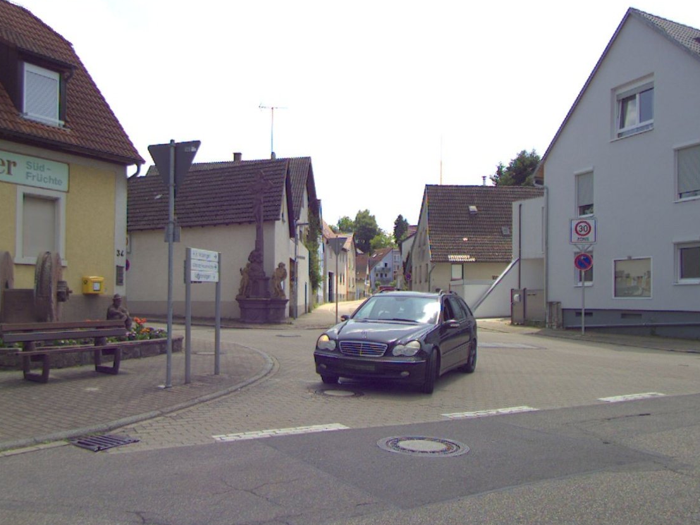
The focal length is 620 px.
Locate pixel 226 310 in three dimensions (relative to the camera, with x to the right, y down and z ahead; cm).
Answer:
(-519, 193, 2571)

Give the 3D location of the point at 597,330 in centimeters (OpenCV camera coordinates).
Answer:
(848, 228, 2254)

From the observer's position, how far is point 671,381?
10749 mm

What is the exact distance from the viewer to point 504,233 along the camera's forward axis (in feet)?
155

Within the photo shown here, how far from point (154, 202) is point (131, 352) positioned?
18.5 meters

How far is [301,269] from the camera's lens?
39803 mm

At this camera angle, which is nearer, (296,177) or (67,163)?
(67,163)

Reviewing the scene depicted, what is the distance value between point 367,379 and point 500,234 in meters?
39.6

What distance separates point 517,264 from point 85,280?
27.4m

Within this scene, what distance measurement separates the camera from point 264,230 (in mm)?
25137

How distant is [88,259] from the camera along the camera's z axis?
16.1 metres

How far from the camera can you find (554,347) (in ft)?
51.7

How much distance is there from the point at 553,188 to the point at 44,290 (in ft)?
72.1

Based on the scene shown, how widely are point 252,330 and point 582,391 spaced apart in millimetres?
10906

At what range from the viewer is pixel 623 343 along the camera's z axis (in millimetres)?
18046

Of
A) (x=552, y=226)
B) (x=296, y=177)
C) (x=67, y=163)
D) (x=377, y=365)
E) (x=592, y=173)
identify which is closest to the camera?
(x=377, y=365)

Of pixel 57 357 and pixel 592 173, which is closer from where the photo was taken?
pixel 57 357

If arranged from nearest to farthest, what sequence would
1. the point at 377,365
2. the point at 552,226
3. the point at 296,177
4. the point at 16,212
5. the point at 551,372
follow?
the point at 377,365 < the point at 551,372 < the point at 16,212 < the point at 552,226 < the point at 296,177

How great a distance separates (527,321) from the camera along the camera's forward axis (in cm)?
2762

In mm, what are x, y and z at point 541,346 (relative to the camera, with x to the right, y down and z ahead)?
(4635, 1995, 15743)

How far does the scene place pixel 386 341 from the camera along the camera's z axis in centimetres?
863

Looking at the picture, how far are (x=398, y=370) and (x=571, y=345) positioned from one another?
31.8 feet

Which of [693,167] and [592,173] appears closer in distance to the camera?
[693,167]
